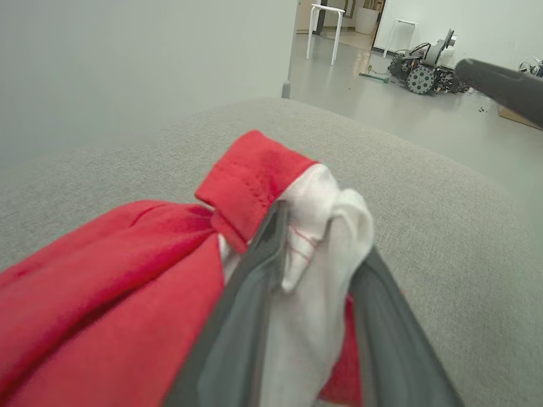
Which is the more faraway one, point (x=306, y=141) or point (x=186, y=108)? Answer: Point (x=186, y=108)
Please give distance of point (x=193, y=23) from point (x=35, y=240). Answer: 24.4 inches
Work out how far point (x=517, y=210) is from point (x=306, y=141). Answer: 11.4 inches
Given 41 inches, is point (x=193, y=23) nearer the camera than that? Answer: Yes
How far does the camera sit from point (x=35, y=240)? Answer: 7.7 inches
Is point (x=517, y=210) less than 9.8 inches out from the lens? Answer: No
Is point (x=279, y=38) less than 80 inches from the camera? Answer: Yes
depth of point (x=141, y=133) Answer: 13.6 inches
